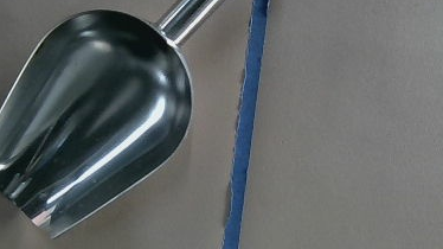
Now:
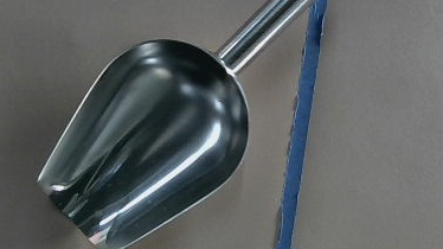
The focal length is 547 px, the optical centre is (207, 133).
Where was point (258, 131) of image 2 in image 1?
[204, 104]
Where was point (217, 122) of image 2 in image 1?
[161, 96]
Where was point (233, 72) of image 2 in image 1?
[175, 43]
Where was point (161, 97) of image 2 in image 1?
[103, 71]
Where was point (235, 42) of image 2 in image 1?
[175, 11]
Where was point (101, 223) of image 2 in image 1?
[44, 203]
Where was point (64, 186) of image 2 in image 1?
[4, 166]
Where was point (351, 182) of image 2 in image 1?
[301, 155]
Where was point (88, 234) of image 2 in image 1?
[31, 215]
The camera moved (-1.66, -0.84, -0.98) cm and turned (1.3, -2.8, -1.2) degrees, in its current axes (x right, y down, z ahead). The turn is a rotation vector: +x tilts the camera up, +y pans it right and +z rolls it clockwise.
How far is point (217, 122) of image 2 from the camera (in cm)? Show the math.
Match in image 1: (161, 96)
Lens distortion: small
Without the rotation = (161, 96) rotated by (-1.3, 2.8, 1.2) degrees = (189, 108)
Shift in x = 189 - 217 = -28 px
Pixels from centre = 189 - 207 = -18 px
Depth = (focal length * move right - pixels from centre * move ahead) / shift = (547 * (-1.66) - (-18) * (-0.98)) / (-28) = (-908.02 - 17.64) / (-28) = -925.66 / (-28) = 33.1 cm
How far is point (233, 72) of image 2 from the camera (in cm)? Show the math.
Match in image 1: (175, 43)
Lens distortion: small
Without the rotation = (175, 43) rotated by (-1.3, 2.8, 1.2) degrees = (204, 55)
Shift in x = 204 - 233 = -29 px
Pixels from centre = 204 - 207 = -3 px
Depth = (focal length * move right - pixels from centre * move ahead) / shift = (547 * (-1.66) - (-3) * (-0.98)) / (-29) = (-908.02 - 2.94) / (-29) = -910.96 / (-29) = 31.4 cm
